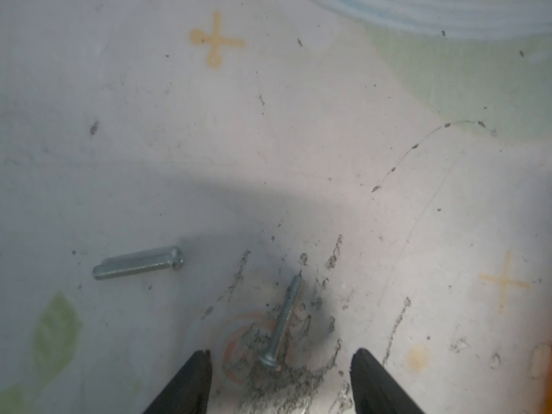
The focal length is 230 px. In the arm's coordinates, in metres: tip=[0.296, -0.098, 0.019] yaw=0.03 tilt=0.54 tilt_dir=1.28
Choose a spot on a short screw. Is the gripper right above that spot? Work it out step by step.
Short screw: at (268, 357)
Going straight down, the gripper lands at: (276, 342)
Error right in the picture ≈ -0.004 m
Error up in the picture ≈ -0.006 m
Picture right, in the arm's axes = (cos(yaw), sin(yaw)) = (cos(0.03), sin(0.03)) = (1.000, 0.030)
Picture up, in the arm's axes = (-sin(yaw), cos(yaw)) = (-0.030, 1.000)
Move = error right × picture right + error up × picture up = -0.004 × (1.000, 0.030) + (-0.006) × (-0.030, 1.000) = (-0.004, -0.006) m
New position = tip + move = (0.296, -0.098) + (-0.004, -0.006) = (0.292, -0.104) m
Distance to move = √((-0.004)² + (-0.006)²) = 0.007 m
Lined up (within 0.02 m)? 0.007 < 0.02, so yes
